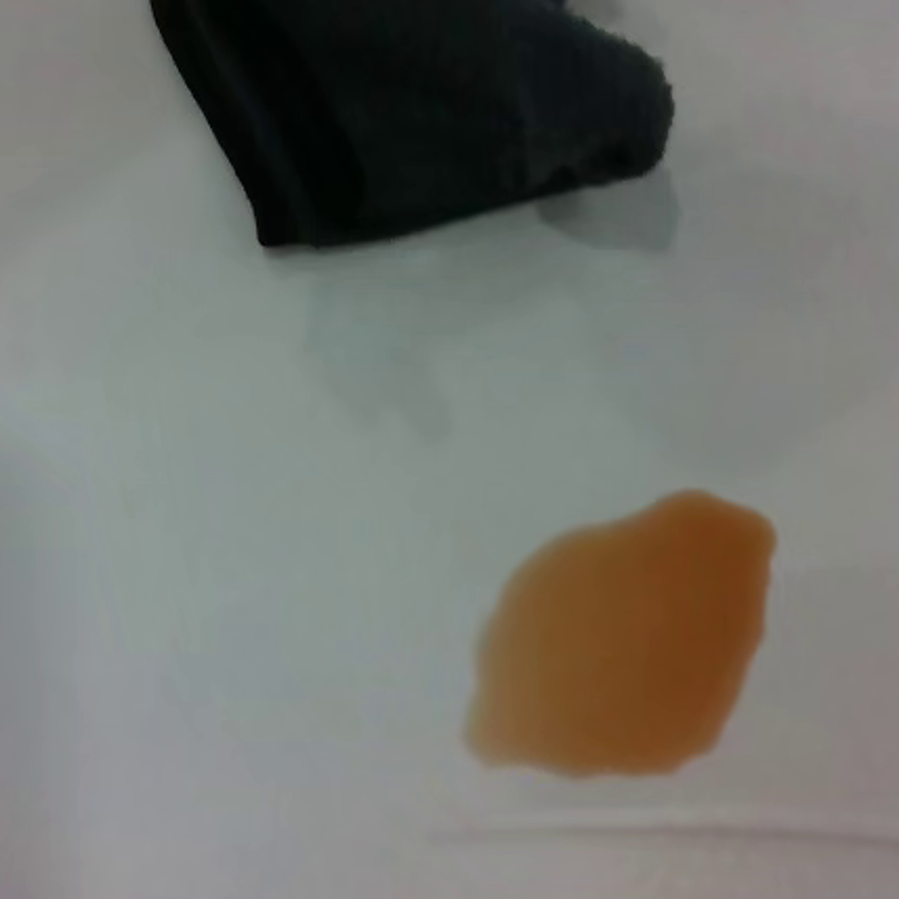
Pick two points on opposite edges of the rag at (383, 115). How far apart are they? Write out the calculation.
Physical span: about 10.2 cm
Edge pixels: (204, 115), (673, 115)
Span in the image = 673 - 204 = 469 px
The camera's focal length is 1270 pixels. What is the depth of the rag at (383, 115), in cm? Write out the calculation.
Depth = focal length * physical span / span in the image = 1270 * 10.2 / 469 = 27.6 cm
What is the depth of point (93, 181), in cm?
28.0
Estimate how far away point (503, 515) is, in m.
0.250
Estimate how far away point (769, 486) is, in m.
0.255
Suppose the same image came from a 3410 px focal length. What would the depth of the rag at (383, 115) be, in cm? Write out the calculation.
Depth = focal length * physical span / span in the image = 3410 * 10.2 / 469 = 74.2 cm
